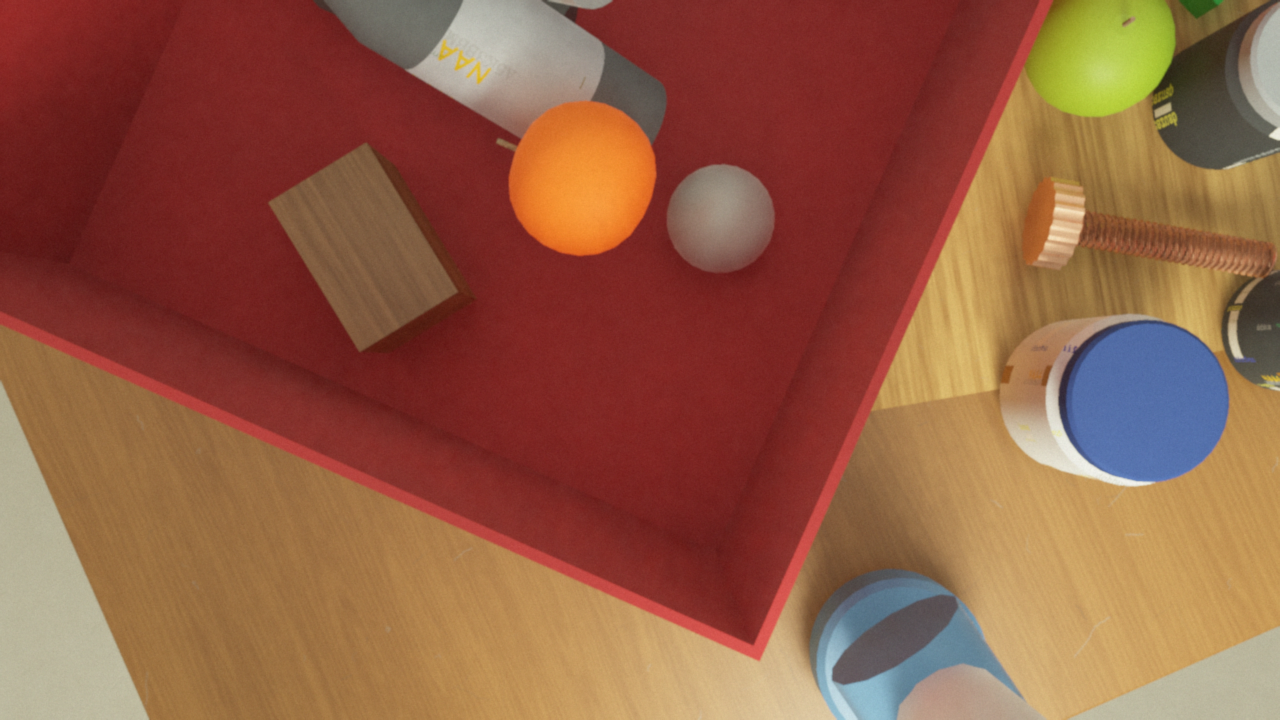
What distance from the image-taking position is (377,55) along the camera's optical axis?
2.120ft

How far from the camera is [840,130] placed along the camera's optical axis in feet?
2.12

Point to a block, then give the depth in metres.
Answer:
(372, 250), 0.578 metres

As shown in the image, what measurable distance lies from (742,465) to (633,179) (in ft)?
0.67

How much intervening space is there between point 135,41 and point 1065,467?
1.745 ft

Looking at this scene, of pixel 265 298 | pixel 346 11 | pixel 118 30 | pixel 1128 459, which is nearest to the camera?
pixel 346 11

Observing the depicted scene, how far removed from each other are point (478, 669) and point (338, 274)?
9.18 inches

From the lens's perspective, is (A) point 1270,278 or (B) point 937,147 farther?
(A) point 1270,278

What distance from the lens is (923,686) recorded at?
50.2 centimetres

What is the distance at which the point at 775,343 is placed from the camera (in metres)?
0.65

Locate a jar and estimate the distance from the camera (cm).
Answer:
(1115, 398), 54.8 cm

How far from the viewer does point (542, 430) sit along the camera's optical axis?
0.65 m

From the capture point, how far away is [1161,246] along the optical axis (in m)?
0.62

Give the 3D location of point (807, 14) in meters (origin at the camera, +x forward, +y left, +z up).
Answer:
(0.646, -0.093, 0.191)

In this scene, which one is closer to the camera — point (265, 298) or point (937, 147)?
point (937, 147)

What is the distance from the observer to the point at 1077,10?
58.5cm

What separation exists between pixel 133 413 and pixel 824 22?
440mm

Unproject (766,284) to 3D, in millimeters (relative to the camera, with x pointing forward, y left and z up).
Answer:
(646, -70, 42)

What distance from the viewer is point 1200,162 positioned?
2.077ft
